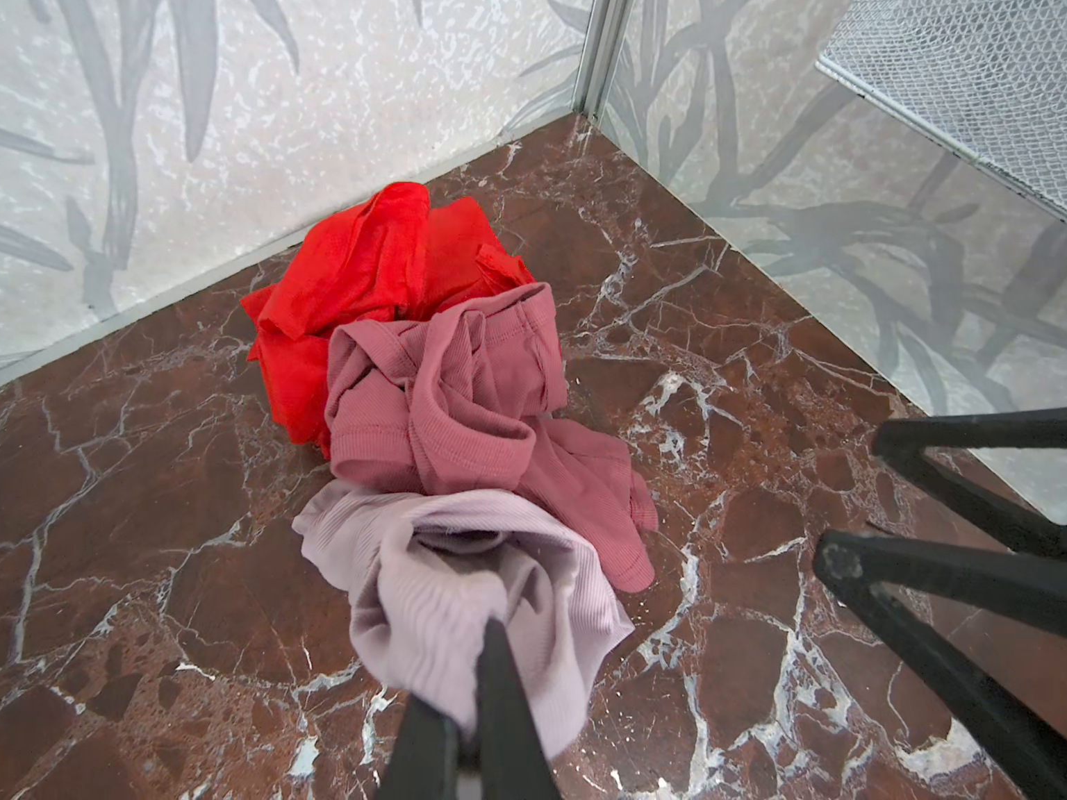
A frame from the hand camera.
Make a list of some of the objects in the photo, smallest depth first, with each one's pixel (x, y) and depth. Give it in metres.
dusty rose cloth: [460, 399], 0.252 m
red cloth: [392, 256], 0.343 m

